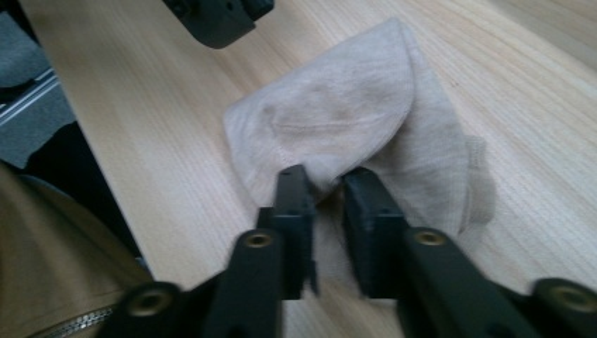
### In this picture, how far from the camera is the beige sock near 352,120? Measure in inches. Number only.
4

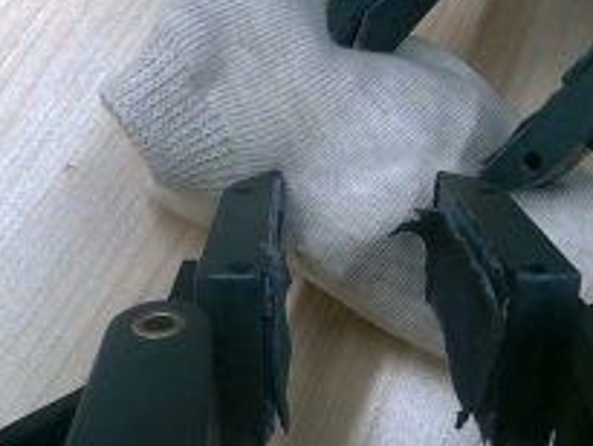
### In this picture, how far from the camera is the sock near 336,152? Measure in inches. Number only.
4

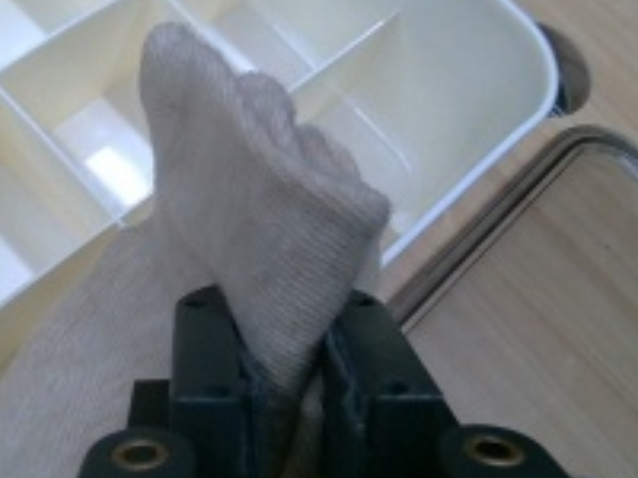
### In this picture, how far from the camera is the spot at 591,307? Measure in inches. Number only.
11

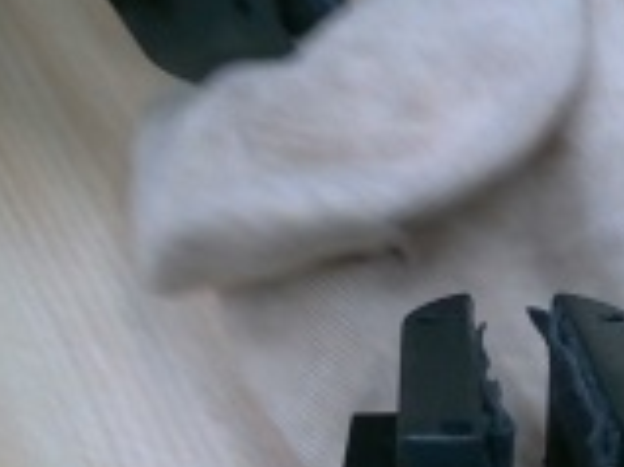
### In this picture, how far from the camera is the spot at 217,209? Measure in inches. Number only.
4

